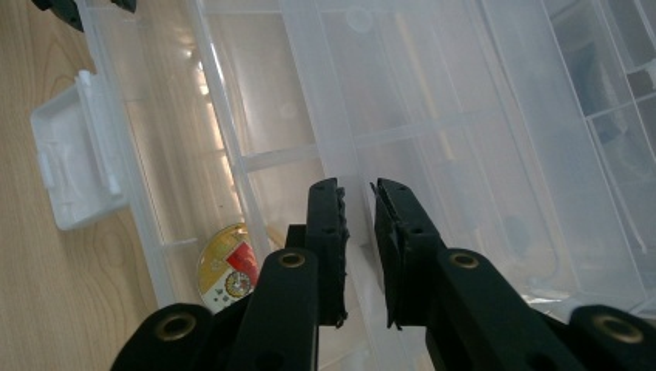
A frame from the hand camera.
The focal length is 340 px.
<question>Pick the farther one: the spot at pixel (140, 25) or the spot at pixel (95, 291).</question>
<answer>spot at pixel (140, 25)</answer>
<question>Depth estimate for the spot at pixel (16, 204), please. (in cm) Leave out the unit.</question>
<answer>21.2</answer>
<question>What distance separates the spot at pixel (78, 333) from the camera? (in cm) Leave out the unit.</question>
<answer>21.0</answer>
<question>How far apart, point to point, are the spot at pixel (75, 108) and the spot at pixel (16, 204)? (in cm) Leave out the unit.</question>
<answer>9.1</answer>
<question>Depth-wise, which is further back, the spot at pixel (75, 108) or the spot at pixel (105, 309)?</question>
<answer>spot at pixel (105, 309)</answer>
<question>Tell me how far into the scene the spot at pixel (166, 169) sits, measured from the camera. (in cm) Leave out the unit.</question>
<answer>25.1</answer>
